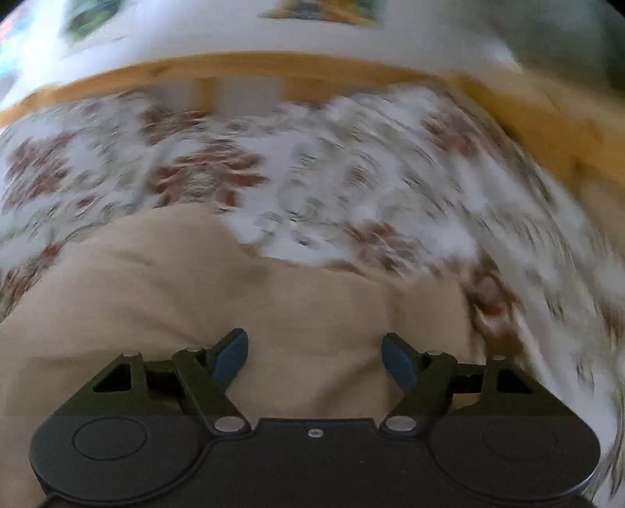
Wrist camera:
Input: So which is further, the surface at (397, 82) or the surface at (509, 174)?
Output: surface at (397, 82)
Input: Does the surface at (467, 207) or the surface at (398, 40) sit farther from the camera?
Output: surface at (398, 40)
Input: Compare the surface at (456, 283) with the surface at (153, 170): which one is closer to the camera?
Output: surface at (456, 283)
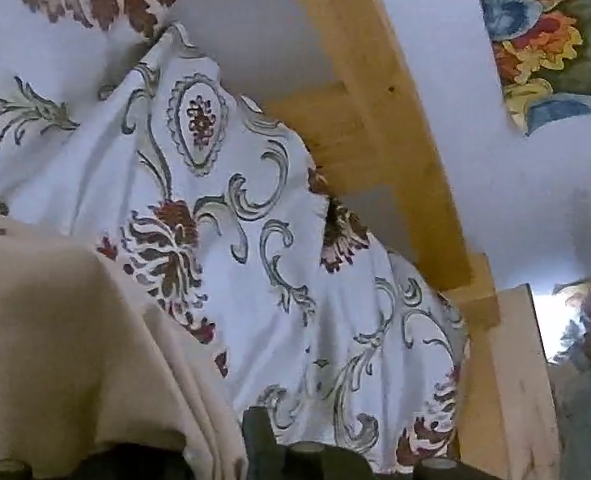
Input: So which is further, the surface at (388, 209) or the surface at (1, 53)?
Output: surface at (388, 209)
Input: Does the surface at (15, 204) or the surface at (87, 147) sit farther from the camera?
Output: surface at (87, 147)
Input: Compare the surface at (466, 195) with the surface at (41, 189): which one is closer to the camera?
Output: surface at (41, 189)
